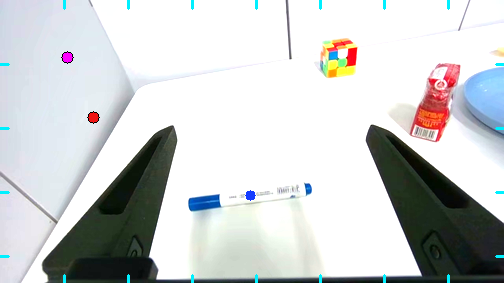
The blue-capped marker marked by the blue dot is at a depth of eleven inches.
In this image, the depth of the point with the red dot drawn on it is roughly eighteen inches.
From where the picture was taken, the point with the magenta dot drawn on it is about sixteen inches away.
